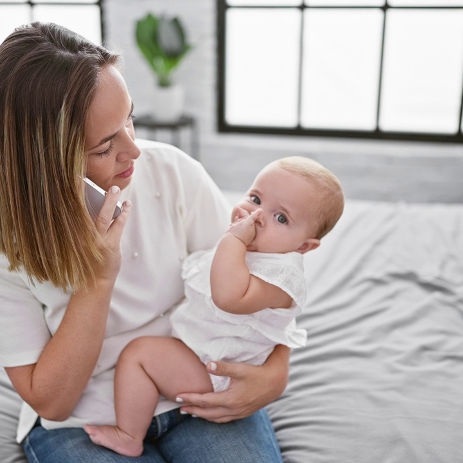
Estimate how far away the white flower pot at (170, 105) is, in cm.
342.4
